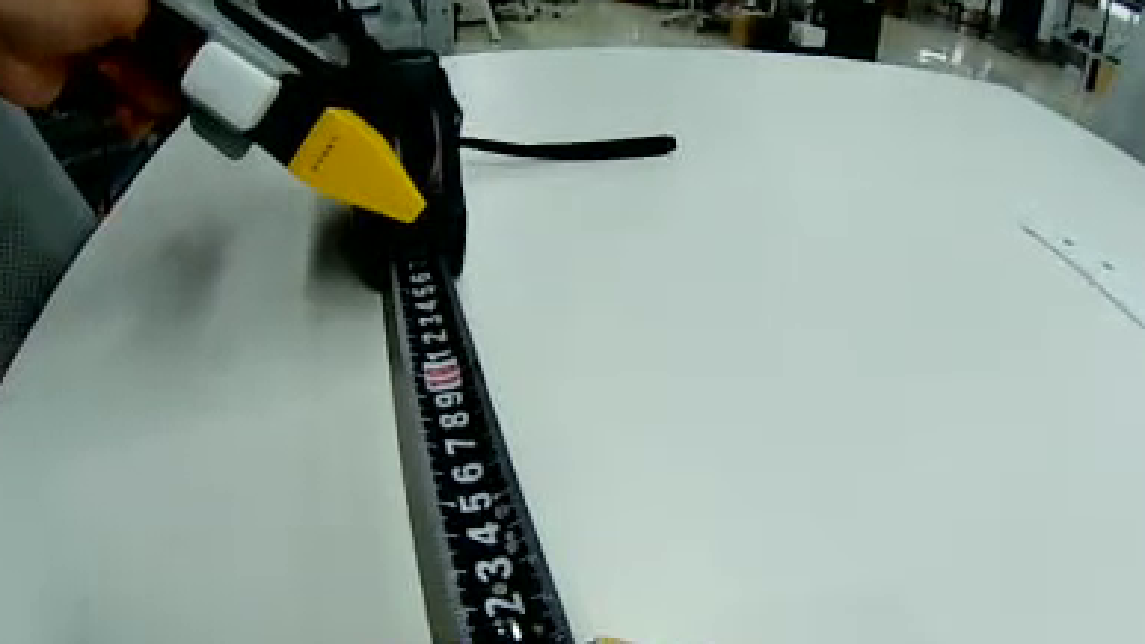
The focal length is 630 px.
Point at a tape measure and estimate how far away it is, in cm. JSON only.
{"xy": [496, 609], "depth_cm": 12.4}
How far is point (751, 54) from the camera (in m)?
0.632
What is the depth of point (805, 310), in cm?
23.9
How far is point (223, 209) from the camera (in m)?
0.318
